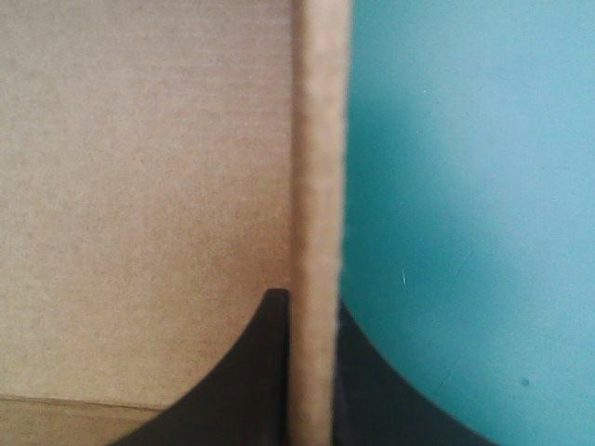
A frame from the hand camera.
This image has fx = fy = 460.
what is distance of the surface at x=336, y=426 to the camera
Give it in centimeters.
about 6.6 cm
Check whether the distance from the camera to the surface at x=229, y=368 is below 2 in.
no
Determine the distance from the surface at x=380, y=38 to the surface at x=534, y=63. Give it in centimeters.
about 7.9 cm
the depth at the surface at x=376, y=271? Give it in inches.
about 10.0 in
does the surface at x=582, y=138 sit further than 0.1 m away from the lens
yes
